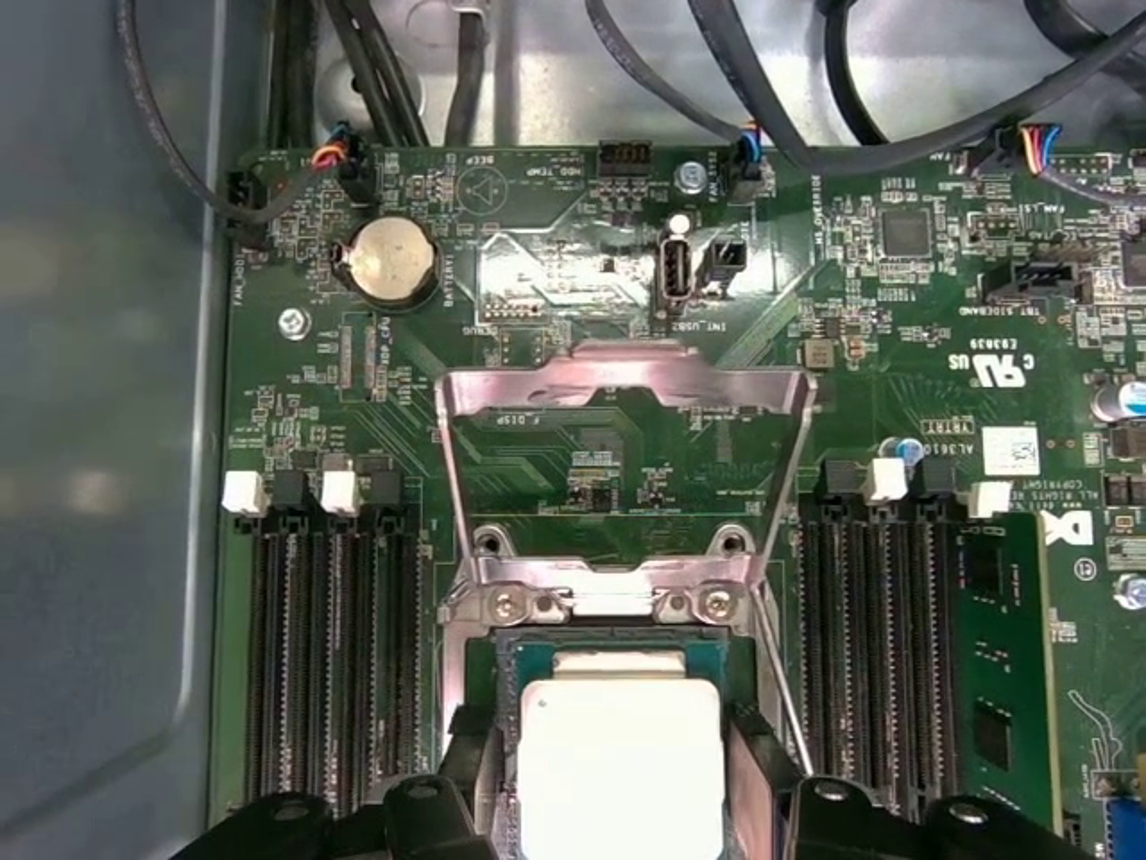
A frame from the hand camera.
Q: Which border of the image, left or right, is farther from the chip seen at (905, 224)?
A: left
Q: Should someone behind the camera, looking the same way, grab the chip seen at (905, 224) with their left or right hand if they want to reach across their body?
A: left
Q: Pushing the motherboard seen at (957, 305) rightward: does that bring it nearer the image centre?
A: no
